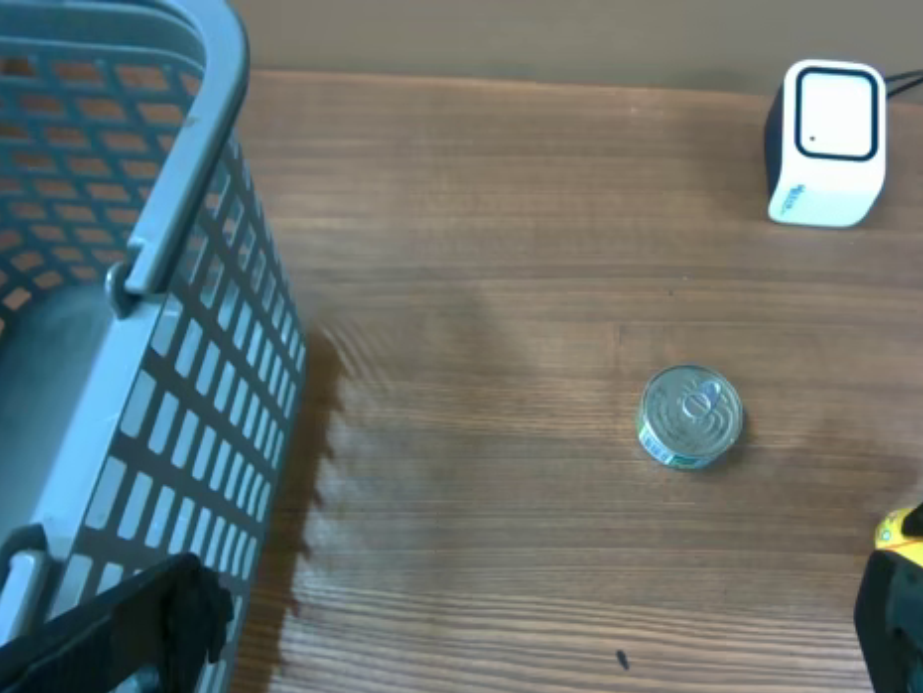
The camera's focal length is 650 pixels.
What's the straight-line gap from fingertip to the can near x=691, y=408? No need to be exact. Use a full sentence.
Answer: The separation between the fingertips and the can near x=691, y=408 measures 40 cm.
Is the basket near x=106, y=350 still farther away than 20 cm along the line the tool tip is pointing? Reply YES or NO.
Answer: NO.
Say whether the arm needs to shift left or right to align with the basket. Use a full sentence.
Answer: Compared with the jaws, the basket is off to the left.
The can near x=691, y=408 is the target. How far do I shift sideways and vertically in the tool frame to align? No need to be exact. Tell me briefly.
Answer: Move the gripper 11 cm right and 17 cm down.
